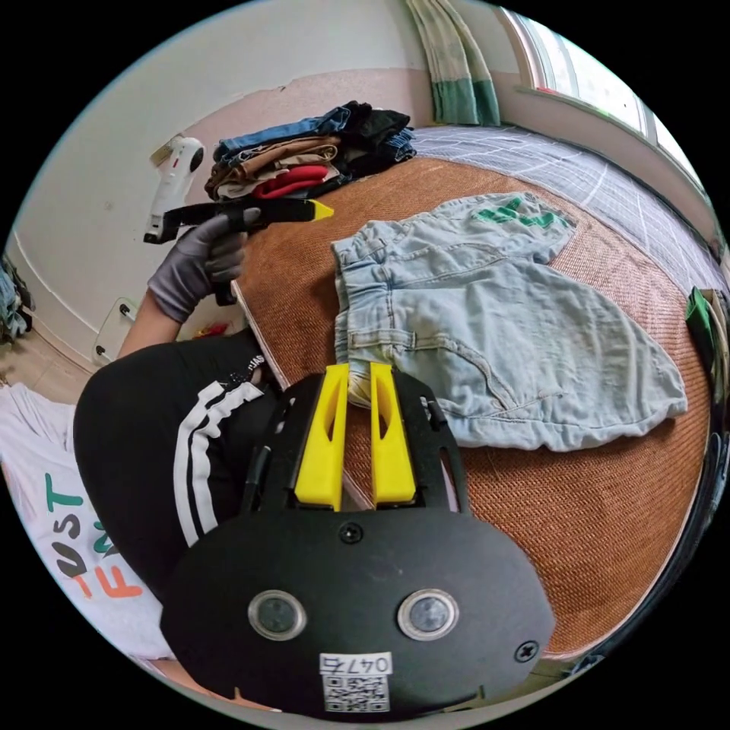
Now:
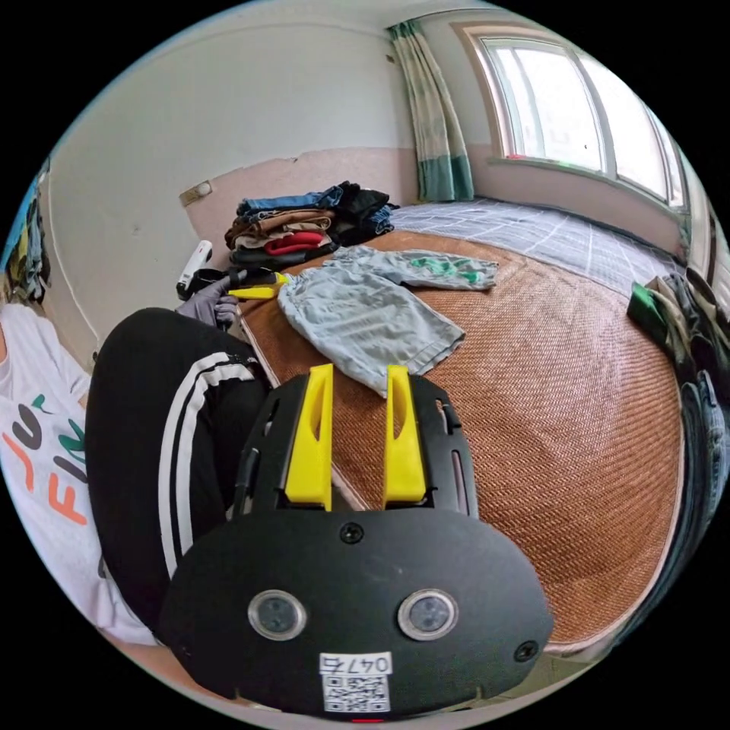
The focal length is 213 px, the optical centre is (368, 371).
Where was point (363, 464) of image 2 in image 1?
hidden
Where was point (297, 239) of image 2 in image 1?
[295, 176]
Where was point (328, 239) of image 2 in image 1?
[335, 171]
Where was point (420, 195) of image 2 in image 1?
[436, 116]
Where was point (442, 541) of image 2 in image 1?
on the gripper
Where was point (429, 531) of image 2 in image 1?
on the gripper
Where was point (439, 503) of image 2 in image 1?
on the gripper
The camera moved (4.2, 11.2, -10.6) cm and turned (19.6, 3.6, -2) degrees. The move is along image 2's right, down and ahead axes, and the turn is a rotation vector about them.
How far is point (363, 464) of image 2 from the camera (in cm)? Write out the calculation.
In image 1: hidden, so can't triangulate
Depth by eye ≈ 24.0 cm
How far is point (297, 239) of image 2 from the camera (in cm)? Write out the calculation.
In image 1: (295, 176)
Lens distortion: too large to triangulate
Depth by eye ≈ 71.6 cm
